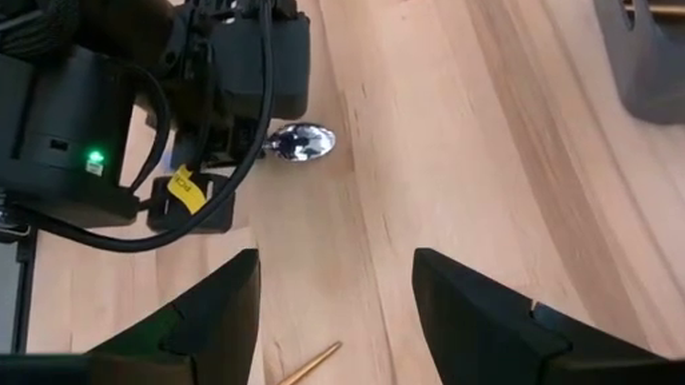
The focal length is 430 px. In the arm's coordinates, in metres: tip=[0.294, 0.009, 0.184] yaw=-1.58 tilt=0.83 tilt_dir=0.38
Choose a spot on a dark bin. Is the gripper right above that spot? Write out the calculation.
Dark bin: at (669, 54)
Going straight down, the gripper lands at: (435, 328)
Error right in the image: about 0.136 m
Error up in the image: about 0.121 m
Image right, in the arm's axes = (cos(yaw), sin(yaw)) = (cos(-1.58), sin(-1.58)) = (-0.009, -1.000)
Image up, in the arm's axes = (-sin(yaw), cos(yaw)) = (1.000, -0.009)
Move = error right * image right + error up * image up = 0.136 * (-0.009, -1.000) + 0.121 * (1.000, -0.009) = (0.120, -0.137) m
New position = tip + move = (0.294, 0.009) + (0.120, -0.137) = (0.414, -0.128) m
Length of the move = sqrt(0.120^2 + (-0.137)^2) = 0.182 m
Lined up (within 0.02 m)? 0.182 >= 0.02, so no
